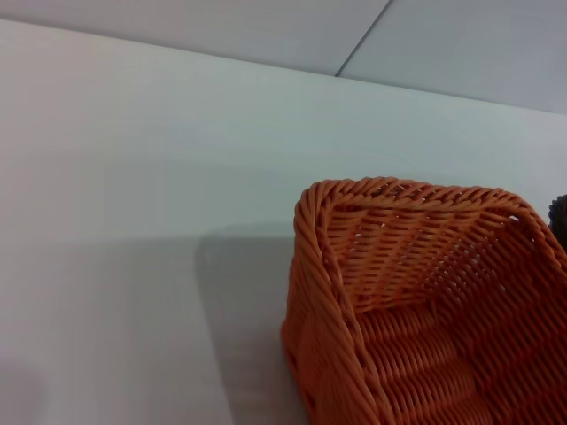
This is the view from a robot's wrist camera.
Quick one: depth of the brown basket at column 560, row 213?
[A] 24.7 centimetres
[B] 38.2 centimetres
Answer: [B] 38.2 centimetres
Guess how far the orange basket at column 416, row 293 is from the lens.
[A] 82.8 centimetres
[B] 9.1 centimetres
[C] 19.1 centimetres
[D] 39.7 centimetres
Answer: [D] 39.7 centimetres
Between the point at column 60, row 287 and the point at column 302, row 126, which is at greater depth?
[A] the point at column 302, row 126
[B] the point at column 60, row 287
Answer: [A] the point at column 302, row 126
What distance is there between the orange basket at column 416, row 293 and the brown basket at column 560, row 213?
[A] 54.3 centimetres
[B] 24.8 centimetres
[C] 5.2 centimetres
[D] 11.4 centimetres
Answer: [D] 11.4 centimetres
